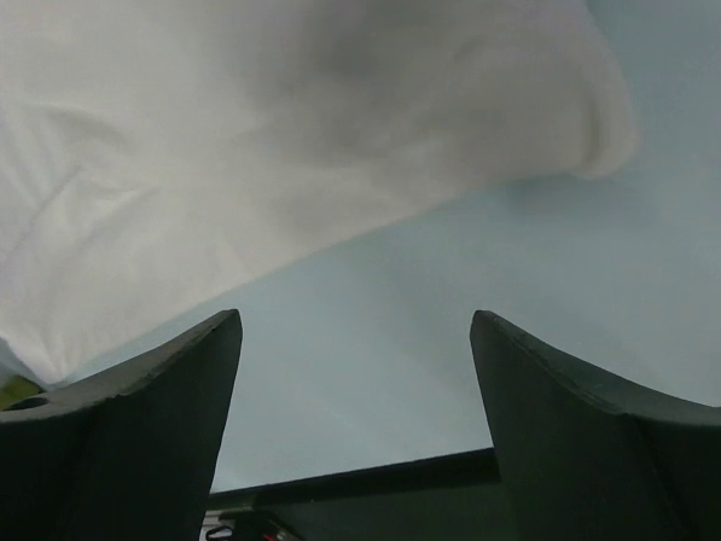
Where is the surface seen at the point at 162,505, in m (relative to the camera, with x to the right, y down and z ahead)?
(-0.037, 0.044, 0.087)

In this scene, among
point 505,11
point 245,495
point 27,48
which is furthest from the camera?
point 245,495

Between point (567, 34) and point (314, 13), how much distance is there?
0.074 meters

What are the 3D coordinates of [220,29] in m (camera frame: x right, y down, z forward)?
(-0.048, -0.083, 0.161)

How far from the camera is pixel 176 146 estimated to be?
207 mm

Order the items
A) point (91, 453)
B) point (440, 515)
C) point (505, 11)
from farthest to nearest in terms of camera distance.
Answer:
point (440, 515), point (505, 11), point (91, 453)

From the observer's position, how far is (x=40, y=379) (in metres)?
0.576

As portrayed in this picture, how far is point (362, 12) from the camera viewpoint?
0.455 ft

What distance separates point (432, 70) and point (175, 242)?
177mm

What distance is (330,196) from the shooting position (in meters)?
0.196

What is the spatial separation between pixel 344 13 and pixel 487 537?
0.395 m

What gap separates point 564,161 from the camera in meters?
0.149

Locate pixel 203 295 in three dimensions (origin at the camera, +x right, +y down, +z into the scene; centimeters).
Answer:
(-9.7, 1.5, 29.0)

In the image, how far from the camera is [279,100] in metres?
0.172

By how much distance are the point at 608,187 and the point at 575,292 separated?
5.1cm

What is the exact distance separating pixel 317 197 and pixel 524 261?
8.8 centimetres

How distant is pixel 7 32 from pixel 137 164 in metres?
0.073

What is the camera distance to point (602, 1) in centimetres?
11.6

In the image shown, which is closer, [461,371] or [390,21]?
[390,21]

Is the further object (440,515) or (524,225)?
(440,515)

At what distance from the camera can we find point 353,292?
23.6 centimetres

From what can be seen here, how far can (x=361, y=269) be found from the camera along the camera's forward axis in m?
0.222

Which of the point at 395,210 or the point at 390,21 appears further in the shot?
the point at 395,210
